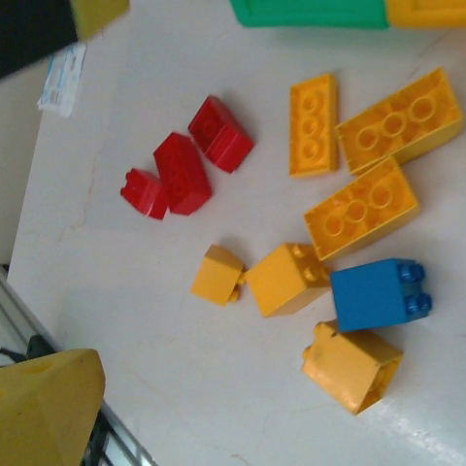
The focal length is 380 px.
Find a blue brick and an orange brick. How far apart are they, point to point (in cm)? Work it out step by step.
Blue brick: at (378, 294), depth ≈ 18.9 cm
Orange brick: at (352, 367), depth ≈ 19.4 cm
Gap across the image ≈ 4.0 cm
Depth gap = 19.4 - 18.9 = 0.5 cm
Total distance = sqrt(gap across the image^2 + depth gap^2) = sqrt(4.0^2 + 0.5^2) = 4.0 cm
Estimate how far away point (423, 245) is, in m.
0.21
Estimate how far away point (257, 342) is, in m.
0.27
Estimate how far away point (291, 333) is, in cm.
25.6
